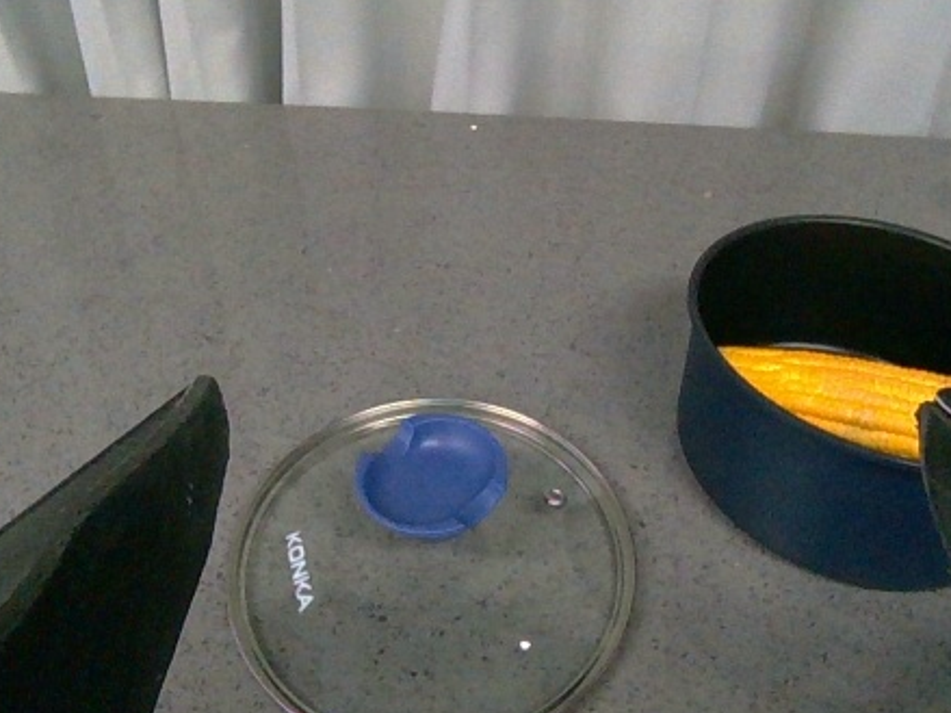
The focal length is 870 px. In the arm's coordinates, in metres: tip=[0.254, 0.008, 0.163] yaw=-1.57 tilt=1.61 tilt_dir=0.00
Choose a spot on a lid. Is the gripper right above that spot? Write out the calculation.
Lid: at (434, 566)
Spot straight below the gripper: below the image
Offset right in the image ~ -0.022 m
Offset up in the image ~ 0.170 m
Image right, in the arm's axes = (cos(yaw), sin(yaw)) = (cos(-1.57), sin(-1.57)) = (0.001, -1.000)
Image up, in the arm's axes = (-sin(yaw), cos(yaw)) = (1.000, 0.001)
Move = offset right * image right + offset up * image up = -0.022 * (0.001, -1.000) + 0.170 * (1.000, 0.001) = (0.170, 0.022) m
New position = tip + move = (0.254, 0.008) + (0.170, 0.022) = (0.424, 0.030) m
Distance to move = sqrt(0.170**2 + 0.022**2) = 0.171 m
Lined up (within 0.02 m)? 0.171 >= 0.02, so no
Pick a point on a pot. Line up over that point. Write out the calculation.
Pot: at (813, 477)
Spot straight below the gripper: below the image
Offset right in the image ~ 0.122 m
Offset up in the image ~ 0.166 m
Image right, in the arm's axes = (cos(yaw), sin(yaw)) = (cos(-1.57), sin(-1.57)) = (0.001, -1.000)
Image up, in the arm's axes = (-sin(yaw), cos(yaw)) = (1.000, 0.001)
Move = offset right * image right + offset up * image up = 0.122 * (0.001, -1.000) + 0.166 * (1.000, 0.001) = (0.166, -0.122) m
New position = tip + move = (0.254, 0.008) + (0.166, -0.122) = (0.420, -0.114) m
Distance to move = sqrt(0.166**2 + (-0.122)**2) = 0.206 m
Lined up before moving (within 0.02 m)? 0.206 >= 0.02, so no
